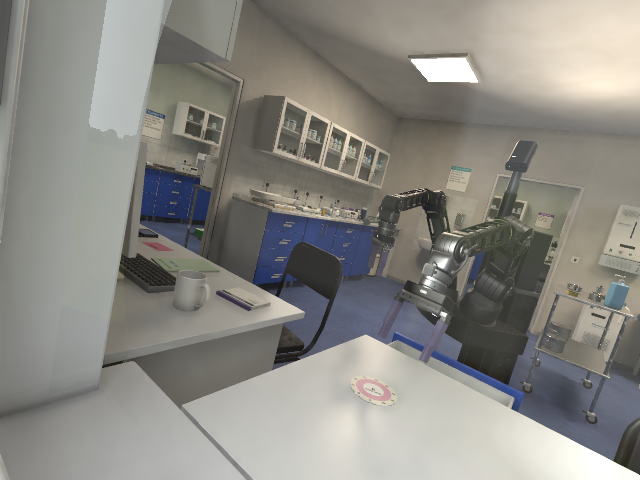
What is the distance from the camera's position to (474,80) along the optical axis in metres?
3.60

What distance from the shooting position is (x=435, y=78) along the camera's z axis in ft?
12.47

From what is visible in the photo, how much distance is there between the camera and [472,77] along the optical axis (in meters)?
3.54
